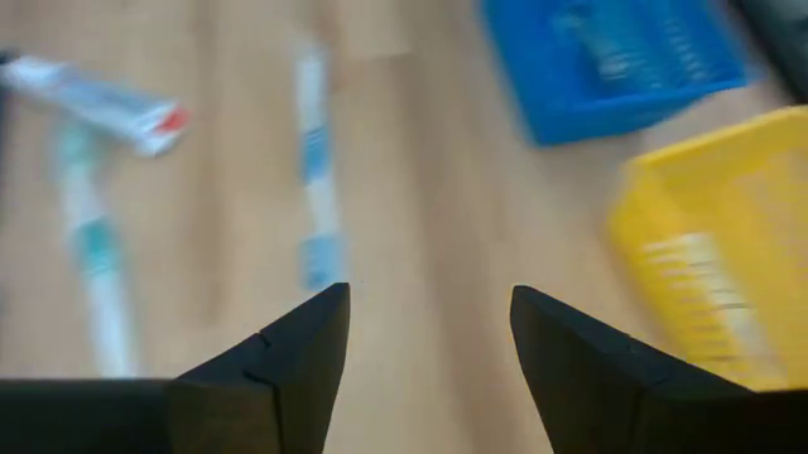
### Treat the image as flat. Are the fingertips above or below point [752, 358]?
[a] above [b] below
a

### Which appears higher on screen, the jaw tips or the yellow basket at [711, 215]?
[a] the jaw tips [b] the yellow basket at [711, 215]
b

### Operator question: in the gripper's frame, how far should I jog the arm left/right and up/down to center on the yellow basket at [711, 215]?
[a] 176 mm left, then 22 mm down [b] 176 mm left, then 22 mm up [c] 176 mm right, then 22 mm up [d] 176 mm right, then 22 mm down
d

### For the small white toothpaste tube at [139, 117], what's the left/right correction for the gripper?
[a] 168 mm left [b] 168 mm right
a

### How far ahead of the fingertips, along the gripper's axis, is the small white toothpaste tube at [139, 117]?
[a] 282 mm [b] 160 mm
b

